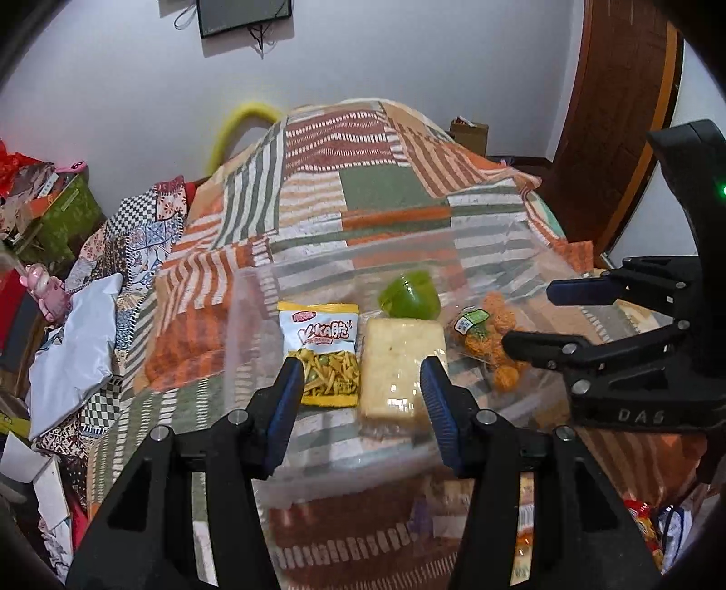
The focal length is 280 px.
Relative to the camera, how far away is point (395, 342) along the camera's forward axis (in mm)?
178

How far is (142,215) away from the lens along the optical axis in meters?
0.610

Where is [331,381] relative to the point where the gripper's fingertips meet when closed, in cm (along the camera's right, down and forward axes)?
(-2.2, 2.6, 5.4)

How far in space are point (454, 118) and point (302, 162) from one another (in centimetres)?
142.8

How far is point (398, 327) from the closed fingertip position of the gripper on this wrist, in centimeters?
6.2

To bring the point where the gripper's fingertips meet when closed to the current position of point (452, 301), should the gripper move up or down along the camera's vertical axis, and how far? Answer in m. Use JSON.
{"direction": "up", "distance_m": 0.027}

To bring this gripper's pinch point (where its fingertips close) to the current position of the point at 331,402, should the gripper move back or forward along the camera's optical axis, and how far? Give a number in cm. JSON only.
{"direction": "forward", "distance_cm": 5.2}

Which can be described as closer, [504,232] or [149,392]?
[149,392]

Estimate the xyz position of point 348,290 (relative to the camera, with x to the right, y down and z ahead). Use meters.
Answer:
(-0.015, -0.002, 0.257)

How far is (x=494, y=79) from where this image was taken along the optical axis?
1.169 meters

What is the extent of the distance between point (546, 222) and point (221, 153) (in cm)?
139.7

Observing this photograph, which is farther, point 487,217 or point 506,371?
point 487,217

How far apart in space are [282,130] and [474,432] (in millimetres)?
538

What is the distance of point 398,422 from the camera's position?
5.81 inches

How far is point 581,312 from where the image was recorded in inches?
8.86

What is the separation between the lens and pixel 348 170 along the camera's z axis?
1.214ft

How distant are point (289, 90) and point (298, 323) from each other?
1300 mm

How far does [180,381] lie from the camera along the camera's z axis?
7.81 inches

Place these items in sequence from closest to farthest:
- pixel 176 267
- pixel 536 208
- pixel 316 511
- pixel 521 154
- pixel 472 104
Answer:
1. pixel 316 511
2. pixel 176 267
3. pixel 536 208
4. pixel 472 104
5. pixel 521 154

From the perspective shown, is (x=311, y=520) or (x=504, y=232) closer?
(x=311, y=520)

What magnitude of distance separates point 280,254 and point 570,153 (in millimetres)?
2250

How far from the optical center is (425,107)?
49.94 inches

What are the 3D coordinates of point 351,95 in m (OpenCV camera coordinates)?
(-0.064, -0.972, 1.129)

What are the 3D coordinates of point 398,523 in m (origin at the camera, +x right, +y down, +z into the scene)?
(0.021, 0.144, 0.129)

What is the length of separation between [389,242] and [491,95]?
1.699m

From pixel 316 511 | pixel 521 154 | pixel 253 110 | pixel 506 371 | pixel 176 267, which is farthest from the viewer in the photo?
pixel 521 154

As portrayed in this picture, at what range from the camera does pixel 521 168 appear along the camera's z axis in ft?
5.631
